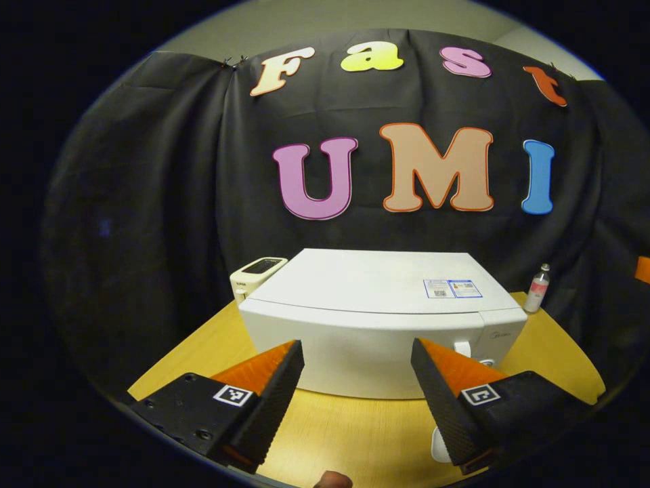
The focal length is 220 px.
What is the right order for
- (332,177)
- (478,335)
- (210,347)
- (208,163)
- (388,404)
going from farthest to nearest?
1. (208,163)
2. (332,177)
3. (210,347)
4. (388,404)
5. (478,335)

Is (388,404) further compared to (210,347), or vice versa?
(210,347)

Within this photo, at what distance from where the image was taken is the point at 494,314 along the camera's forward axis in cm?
19.3

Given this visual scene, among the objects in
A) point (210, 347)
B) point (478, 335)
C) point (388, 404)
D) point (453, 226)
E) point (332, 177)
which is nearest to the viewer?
point (478, 335)

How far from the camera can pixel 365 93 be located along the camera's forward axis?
1.772 feet

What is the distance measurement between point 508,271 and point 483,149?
0.468 meters

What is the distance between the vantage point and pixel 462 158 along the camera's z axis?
0.492 m

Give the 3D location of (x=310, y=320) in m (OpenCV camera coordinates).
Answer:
(-0.019, 0.102, 0.240)

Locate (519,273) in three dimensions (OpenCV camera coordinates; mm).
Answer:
(660, 114, 512)

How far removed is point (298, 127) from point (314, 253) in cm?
54.1

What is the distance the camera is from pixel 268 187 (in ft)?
2.559

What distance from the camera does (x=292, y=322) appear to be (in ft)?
0.814

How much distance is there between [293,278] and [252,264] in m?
0.376

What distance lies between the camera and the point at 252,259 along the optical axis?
2.825 feet

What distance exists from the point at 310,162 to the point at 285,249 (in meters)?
0.372

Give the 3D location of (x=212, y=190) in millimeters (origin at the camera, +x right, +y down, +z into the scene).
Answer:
(-494, -261, 826)

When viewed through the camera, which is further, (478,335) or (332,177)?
(332,177)

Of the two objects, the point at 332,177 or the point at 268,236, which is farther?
the point at 268,236

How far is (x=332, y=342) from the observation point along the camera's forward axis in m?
0.243

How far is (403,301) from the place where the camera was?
25.8cm

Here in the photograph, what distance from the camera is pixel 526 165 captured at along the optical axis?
0.418 m

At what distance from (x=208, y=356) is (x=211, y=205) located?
0.667 meters

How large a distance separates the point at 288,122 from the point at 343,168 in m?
0.318
